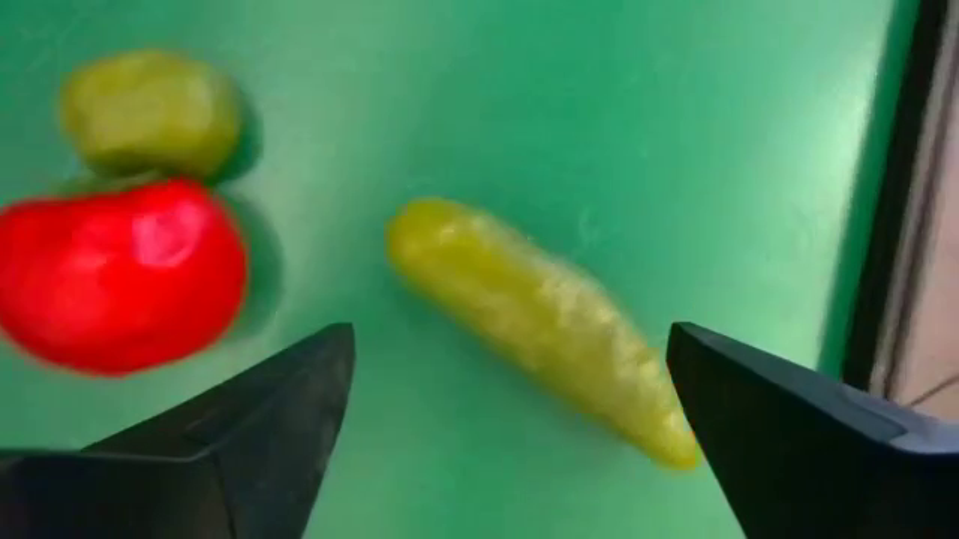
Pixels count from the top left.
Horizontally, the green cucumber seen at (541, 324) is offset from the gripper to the right.
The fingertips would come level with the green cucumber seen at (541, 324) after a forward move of 7 cm.
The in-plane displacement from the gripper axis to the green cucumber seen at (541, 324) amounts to 1 cm to the right and 3 cm down.
